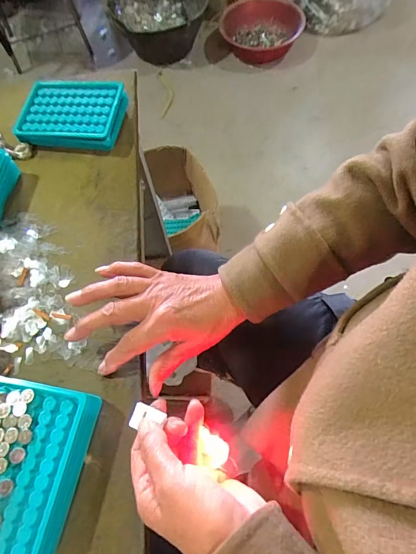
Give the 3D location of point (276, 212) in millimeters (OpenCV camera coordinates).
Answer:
(241, -227, 1284)

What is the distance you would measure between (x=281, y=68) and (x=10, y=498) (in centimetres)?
172.5

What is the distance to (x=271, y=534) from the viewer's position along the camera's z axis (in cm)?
22.2

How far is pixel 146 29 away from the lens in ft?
4.801

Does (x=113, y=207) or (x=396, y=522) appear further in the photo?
(x=113, y=207)

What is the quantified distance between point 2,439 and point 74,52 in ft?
5.947

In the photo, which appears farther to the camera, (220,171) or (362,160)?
(220,171)

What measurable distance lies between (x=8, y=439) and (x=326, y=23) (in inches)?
76.52

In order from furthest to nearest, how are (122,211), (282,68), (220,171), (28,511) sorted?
(282,68) > (220,171) > (122,211) > (28,511)

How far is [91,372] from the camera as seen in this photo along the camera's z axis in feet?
1.146

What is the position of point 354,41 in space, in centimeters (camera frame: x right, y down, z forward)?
(65.6, -105.5, 162.7)

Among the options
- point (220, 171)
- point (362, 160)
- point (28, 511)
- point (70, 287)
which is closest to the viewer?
point (28, 511)

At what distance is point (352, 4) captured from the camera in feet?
4.982

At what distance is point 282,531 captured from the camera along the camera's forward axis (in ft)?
0.744

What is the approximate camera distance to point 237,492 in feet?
0.906

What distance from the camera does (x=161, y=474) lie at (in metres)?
0.246

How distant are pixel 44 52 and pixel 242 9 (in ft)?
2.899

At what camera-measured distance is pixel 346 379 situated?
0.195 meters

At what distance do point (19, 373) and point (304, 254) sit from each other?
0.959ft

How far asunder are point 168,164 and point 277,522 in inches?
38.81

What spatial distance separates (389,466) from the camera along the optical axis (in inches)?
6.70

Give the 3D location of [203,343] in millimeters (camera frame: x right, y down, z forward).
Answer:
(-4, 62, 340)

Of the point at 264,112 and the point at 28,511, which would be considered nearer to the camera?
the point at 28,511
